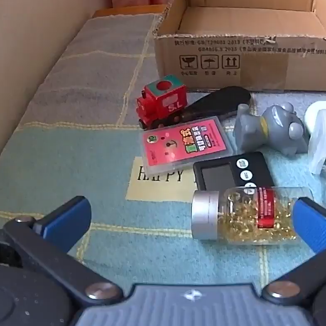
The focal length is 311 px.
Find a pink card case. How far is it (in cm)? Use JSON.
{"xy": [181, 144], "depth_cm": 31.2}
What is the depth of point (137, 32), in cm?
50.2
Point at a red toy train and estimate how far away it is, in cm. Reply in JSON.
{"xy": [161, 98], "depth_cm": 31.1}
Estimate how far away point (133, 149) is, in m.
0.324
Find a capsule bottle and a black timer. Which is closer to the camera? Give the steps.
Capsule bottle: at (246, 212), depth ≈ 21.8 cm
Black timer: at (231, 171), depth ≈ 28.6 cm
Depths: 21.8 < 28.6
Closer to the camera: capsule bottle
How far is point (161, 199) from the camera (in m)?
0.278
